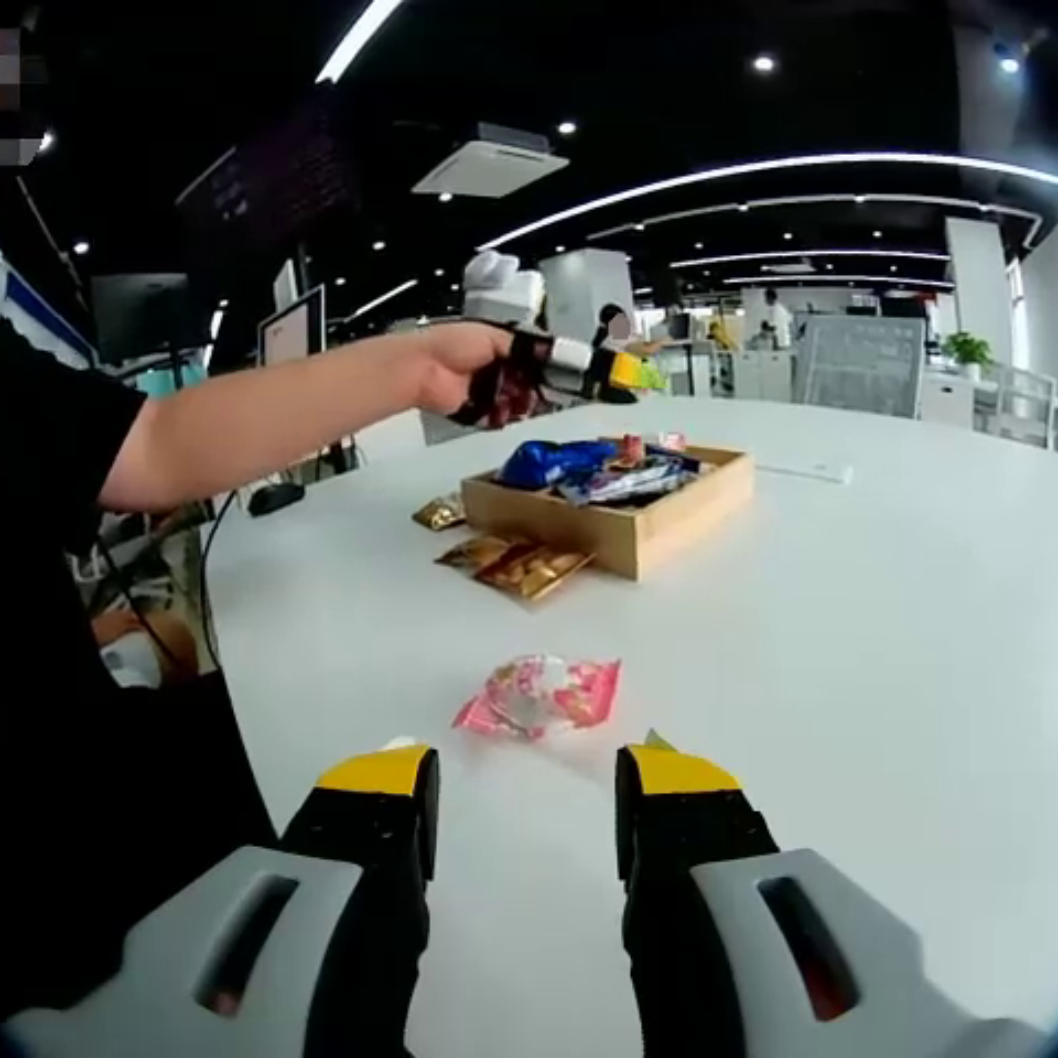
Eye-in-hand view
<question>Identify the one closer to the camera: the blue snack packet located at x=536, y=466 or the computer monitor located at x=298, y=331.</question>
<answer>blue snack packet</answer>
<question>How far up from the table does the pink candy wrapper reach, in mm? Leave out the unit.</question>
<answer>25</answer>
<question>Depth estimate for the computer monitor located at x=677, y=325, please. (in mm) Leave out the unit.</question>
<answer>3184</answer>
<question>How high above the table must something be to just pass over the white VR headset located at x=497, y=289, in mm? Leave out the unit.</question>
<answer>243</answer>
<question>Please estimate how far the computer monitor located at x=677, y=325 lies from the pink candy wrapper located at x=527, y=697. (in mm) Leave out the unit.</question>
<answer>3637</answer>
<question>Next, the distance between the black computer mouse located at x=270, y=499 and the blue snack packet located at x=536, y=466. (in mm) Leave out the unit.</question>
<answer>485</answer>
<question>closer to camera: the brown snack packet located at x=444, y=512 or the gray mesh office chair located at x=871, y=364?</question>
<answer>brown snack packet</answer>
